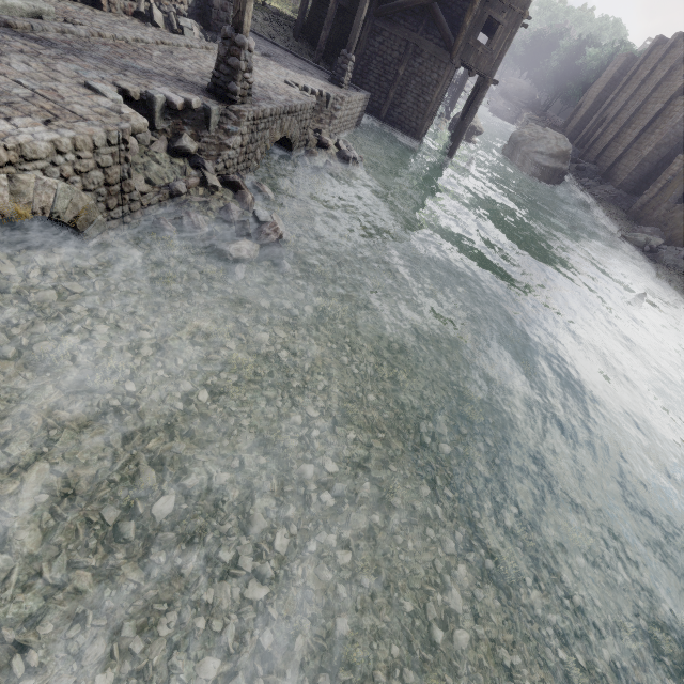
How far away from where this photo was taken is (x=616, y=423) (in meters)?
9.07

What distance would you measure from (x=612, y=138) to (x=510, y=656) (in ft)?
167

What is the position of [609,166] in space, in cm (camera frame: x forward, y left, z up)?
(3531, -2764, 1815)

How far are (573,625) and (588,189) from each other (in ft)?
132

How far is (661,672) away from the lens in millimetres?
4938

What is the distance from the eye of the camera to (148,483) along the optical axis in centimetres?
383

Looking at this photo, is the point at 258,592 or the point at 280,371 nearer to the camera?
the point at 258,592

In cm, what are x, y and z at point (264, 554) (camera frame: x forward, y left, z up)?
(388, 88, -240)

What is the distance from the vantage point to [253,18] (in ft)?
62.4

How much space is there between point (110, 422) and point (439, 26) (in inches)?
907

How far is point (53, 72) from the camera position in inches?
225

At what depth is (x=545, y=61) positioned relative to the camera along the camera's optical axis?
6856 cm

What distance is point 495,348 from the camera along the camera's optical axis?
362 inches

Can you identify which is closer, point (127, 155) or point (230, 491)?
point (230, 491)

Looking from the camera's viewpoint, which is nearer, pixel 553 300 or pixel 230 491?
pixel 230 491

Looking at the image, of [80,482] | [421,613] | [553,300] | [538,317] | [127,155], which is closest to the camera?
[80,482]

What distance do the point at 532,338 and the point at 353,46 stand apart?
1437 cm

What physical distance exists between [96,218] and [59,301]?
5.04 feet

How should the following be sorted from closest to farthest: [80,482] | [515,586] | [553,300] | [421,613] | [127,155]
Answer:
[80,482] → [421,613] → [515,586] → [127,155] → [553,300]

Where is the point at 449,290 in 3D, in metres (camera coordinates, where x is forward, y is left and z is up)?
(10.46, -3.29, 1.59)

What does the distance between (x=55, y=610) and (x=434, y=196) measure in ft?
57.8

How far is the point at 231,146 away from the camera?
26.0 ft

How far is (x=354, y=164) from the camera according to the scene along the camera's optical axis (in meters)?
13.2
